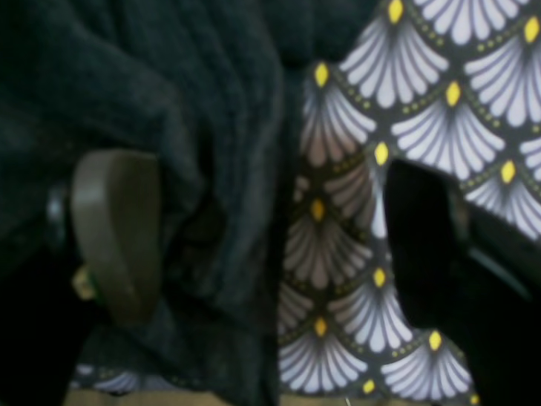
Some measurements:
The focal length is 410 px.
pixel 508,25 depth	5 inches
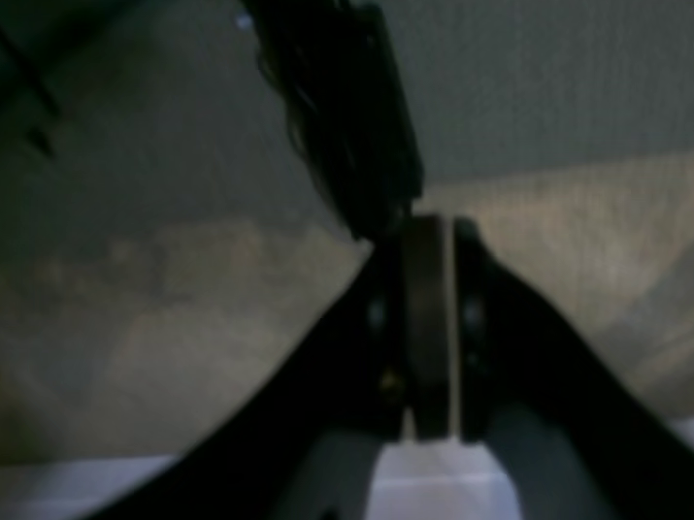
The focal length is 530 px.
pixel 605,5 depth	20 inches
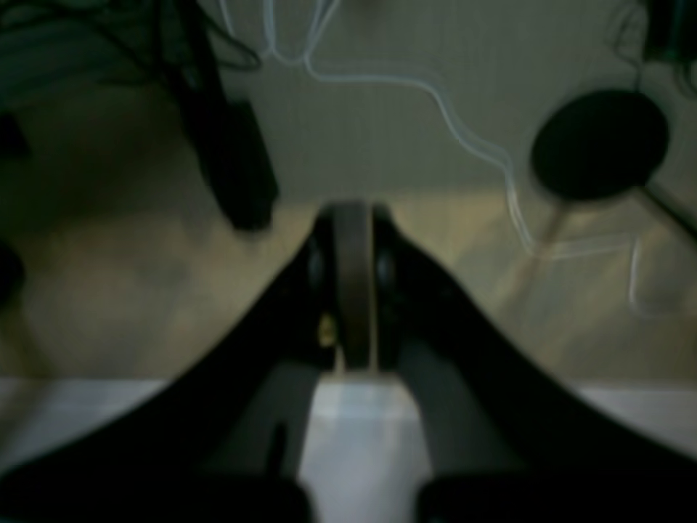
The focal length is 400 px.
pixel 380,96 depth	11 inches
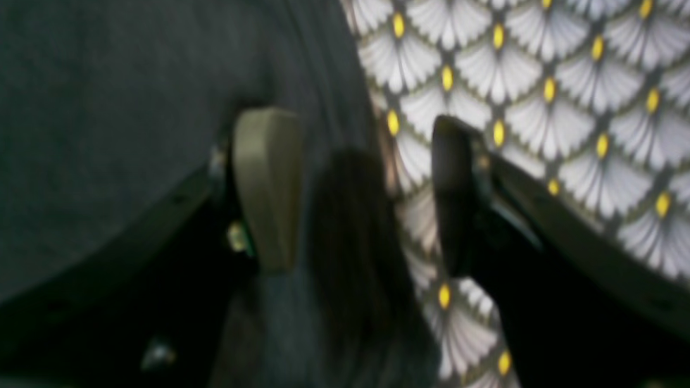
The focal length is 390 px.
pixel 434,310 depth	5 inches
